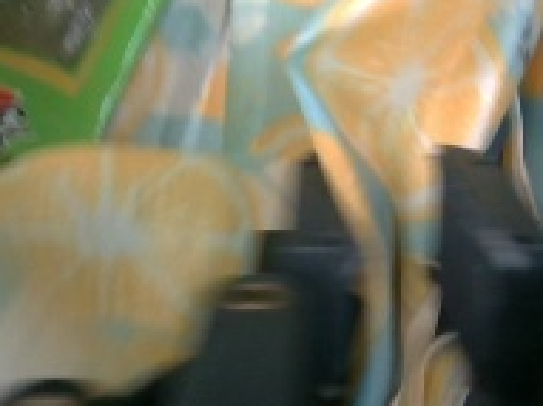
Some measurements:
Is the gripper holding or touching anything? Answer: The dark gripper fingers seem to be around a fold of the patterned material, but the blur makes it hard to tell whether they grip it.
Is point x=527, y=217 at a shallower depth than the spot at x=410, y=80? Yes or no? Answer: yes
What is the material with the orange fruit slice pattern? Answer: It looks like a cloth or a plastic sheet printed with citrus slices, though the photo is too blurry to be sure which.
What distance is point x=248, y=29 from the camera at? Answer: 13.3 cm
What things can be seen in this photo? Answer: There are dark gripper parts, material with a citrus slice print, and part of a bright green item in the top left corner.
